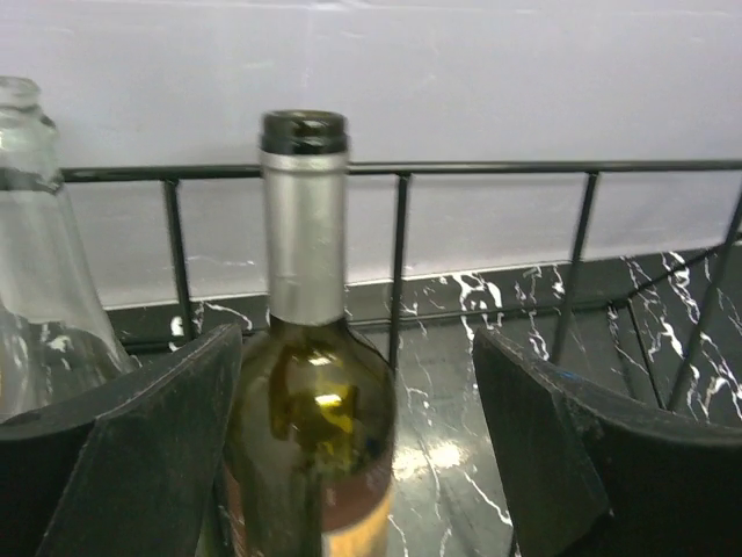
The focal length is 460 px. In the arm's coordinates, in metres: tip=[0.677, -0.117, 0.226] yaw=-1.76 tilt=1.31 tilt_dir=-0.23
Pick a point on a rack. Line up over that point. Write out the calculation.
Rack: pixel (171, 176)
Where the gripper would land: (348, 352)
Error right in the image ≈ -0.066 m
Error up in the image ≈ 0.051 m
Image right, in the arm's axes = (cos(yaw), sin(yaw)) = (cos(-1.76), sin(-1.76)) = (-0.188, -0.982)
Image up, in the arm's axes = (-sin(yaw), cos(yaw)) = (0.982, -0.188)
Move = error right × image right + error up × image up = -0.066 × (-0.188, -0.982) + 0.051 × (0.982, -0.188) = (0.062, 0.055) m
New position = tip + move = (0.677, -0.117) + (0.062, 0.055) = (0.739, -0.062) m
Length of the move = √(0.062² + 0.055²) = 0.083 m
Already lined up (within 0.02 m)? 0.083 ≥ 0.02, so no
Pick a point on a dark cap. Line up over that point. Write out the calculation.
Dark cap: pixel (292, 132)
Where the gripper would land: (348, 352)
Error right in the image ≈ -0.025 m
Error up in the image ≈ 0.047 m
Image right, in the arm's axes = (cos(yaw), sin(yaw)) = (cos(-1.76), sin(-1.76)) = (-0.188, -0.982)
Image up, in the arm's axes = (-sin(yaw), cos(yaw)) = (0.982, -0.188)
Move = error right × image right + error up × image up = -0.025 × (-0.188, -0.982) + 0.047 × (0.982, -0.188) = (0.051, 0.016) m
New position = tip + move = (0.677, -0.117) + (0.051, 0.016) = (0.728, -0.101) m
Length of the move = √(0.051² + 0.016²) = 0.053 m
Already lined up (within 0.02 m)? 0.053 ≥ 0.02, so no
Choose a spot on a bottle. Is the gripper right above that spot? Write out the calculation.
Bottle: pixel (310, 429)
Where the gripper would land: (348, 352)
Error right in the image ≈ -0.012 m
Error up in the image ≈ -0.027 m
Image right, in the arm's axes = (cos(yaw), sin(yaw)) = (cos(-1.76), sin(-1.76)) = (-0.188, -0.982)
Image up, in the arm's axes = (-sin(yaw), cos(yaw)) = (0.982, -0.188)
Move = error right × image right + error up × image up = -0.012 × (-0.188, -0.982) + (-0.027) × (0.982, -0.188) = (-0.024, 0.017) m
New position = tip + move = (0.677, -0.117) + (-0.024, 0.017) = (0.653, -0.100) m
Length of the move = √((-0.024)² + 0.017²) = 0.029 m
Lined up (within 0.02 m)? 0.029 ≥ 0.02, so no
